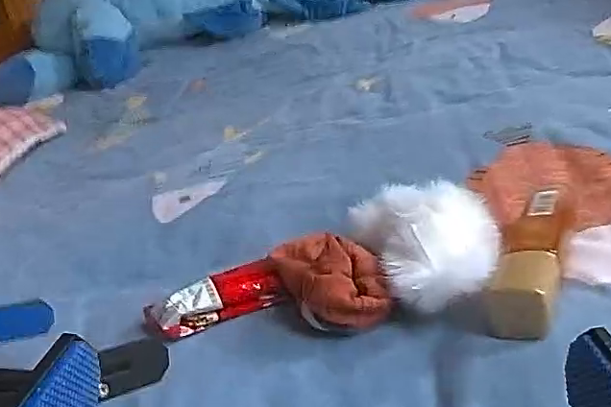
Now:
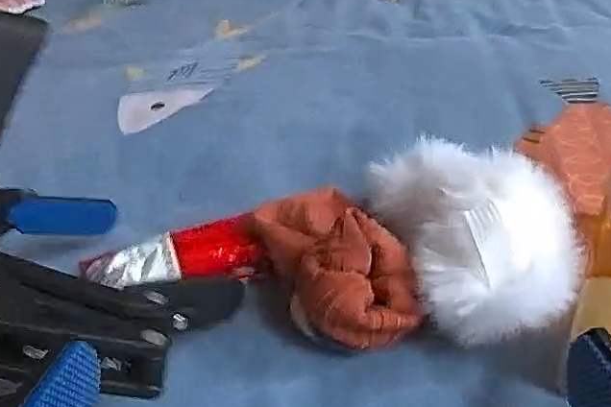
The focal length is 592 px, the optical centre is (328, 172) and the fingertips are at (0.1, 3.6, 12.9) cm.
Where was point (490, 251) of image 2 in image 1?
[431, 247]
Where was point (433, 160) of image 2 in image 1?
[391, 197]
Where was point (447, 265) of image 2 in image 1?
[402, 261]
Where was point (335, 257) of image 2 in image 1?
[325, 267]
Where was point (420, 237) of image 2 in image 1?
[384, 247]
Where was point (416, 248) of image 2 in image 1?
[382, 255]
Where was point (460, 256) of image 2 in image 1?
[411, 253]
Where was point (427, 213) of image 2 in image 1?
[388, 231]
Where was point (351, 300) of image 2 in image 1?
[339, 292]
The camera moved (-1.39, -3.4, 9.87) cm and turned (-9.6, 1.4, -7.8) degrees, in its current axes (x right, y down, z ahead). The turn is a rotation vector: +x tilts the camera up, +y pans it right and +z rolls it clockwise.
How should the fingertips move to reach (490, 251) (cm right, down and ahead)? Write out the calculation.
Match in image 1: (431, 247)
Lens distortion: small
Without the rotation = (431, 247) rotated by (9.6, -1.4, 7.8) degrees = (411, 160)
Disparity in y = 160 - 251 = -91 px
Pixels from centre = 160 - 172 = -12 px
Depth = (focal length * move down - pixels from centre * move ahead) / disparity = (592 * (-3.4) - (-12) * 9.87) / (-91) = (-2012.8 - (-118.44)) / (-91) = -1894.36 / (-91) = 20.8 cm
Right of the camera: about 5.9 cm
Down from the camera: about 2.9 cm
Offset = (right, down, depth) - fingertips = (5.9, 2.9, 20.8) - (0.1, 3.6, 12.9) = (5.8, -0.7, 7.9) cm
Between the fingers? no
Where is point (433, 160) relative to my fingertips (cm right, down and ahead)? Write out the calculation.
Match in image 1: (391, 197)
Lens distortion: small
Without the rotation = (391, 197) rotated by (9.6, -1.4, 7.8) degrees = (380, 105)
Disparity in y = 105 - 160 = -55 px
Pixels from centre = 105 - 172 = -67 px
Depth = (focal length * move down - pixels from centre * move ahead) / disparity = (592 * (-3.4) - (-67) * 9.87) / (-55) = (-2012.8 - (-661.29)) / (-55) = -1351.51 / (-55) = 24.6 cm
Right of the camera = (x - centre x) * depth / focal length = (433 - 328) * 24.6 / 592 = 4.4 cm
Down from the camera = (y - centre y) * depth / focal length = (160 - 172) * 24.6 / 592 = -0.5 cm
Offset = (right, down, depth) - fingertips = (4.4, -0.5, 24.6) - (0.1, 3.6, 12.9) = (4.3, -4.1, 11.7) cm
Between the fingers? no
